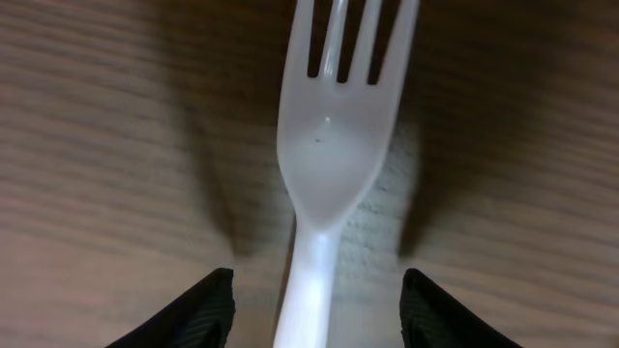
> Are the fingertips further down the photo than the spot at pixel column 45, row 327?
No.
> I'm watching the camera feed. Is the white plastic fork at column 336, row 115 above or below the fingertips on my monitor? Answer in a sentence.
In the frame, the white plastic fork at column 336, row 115 is above the fingertips.
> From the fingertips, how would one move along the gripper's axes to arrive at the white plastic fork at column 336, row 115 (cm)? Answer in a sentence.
The gripper-frame move from the fingertips to the white plastic fork is 0.6 centimeters right, 5.4 centimeters up and 0.6 centimeters back.
